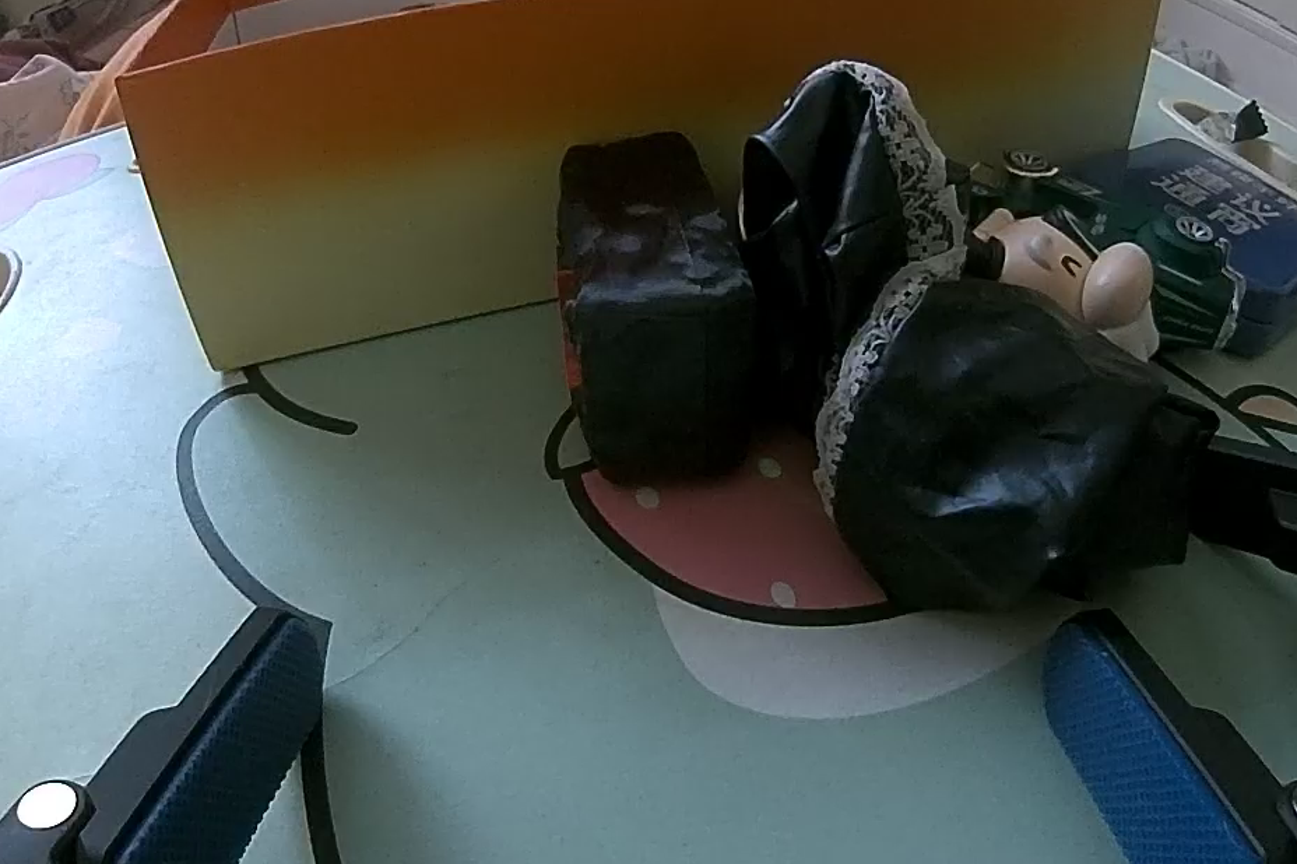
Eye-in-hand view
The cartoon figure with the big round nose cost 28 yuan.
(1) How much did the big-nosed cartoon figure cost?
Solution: 28 yuan
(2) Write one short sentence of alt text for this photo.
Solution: A gripper with blue pads reaches over a pale green table holding shiny black items, a cartoon figure and an orange-to-yellow box.
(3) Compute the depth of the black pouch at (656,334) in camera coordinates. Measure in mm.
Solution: 122
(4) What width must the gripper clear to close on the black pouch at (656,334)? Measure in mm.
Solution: 27
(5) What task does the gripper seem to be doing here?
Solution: Handling items on a tabletop
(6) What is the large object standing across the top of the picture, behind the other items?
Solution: An orange-to-yellow box
